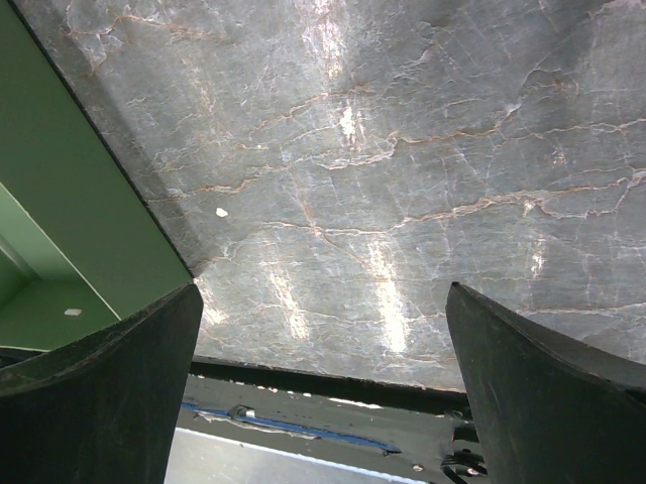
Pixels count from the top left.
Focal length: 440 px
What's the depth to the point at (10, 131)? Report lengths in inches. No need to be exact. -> The camera is 8 in from the point at (10, 131).
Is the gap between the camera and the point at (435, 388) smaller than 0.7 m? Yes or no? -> yes
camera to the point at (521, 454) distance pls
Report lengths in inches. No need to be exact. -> Estimated at 4 in.
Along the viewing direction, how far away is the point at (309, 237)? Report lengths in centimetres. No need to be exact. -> Looks like 24 cm.
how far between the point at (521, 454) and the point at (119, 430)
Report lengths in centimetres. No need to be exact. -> Roughly 9 cm in a straight line.
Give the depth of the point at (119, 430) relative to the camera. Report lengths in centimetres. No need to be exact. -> It's about 9 cm away.
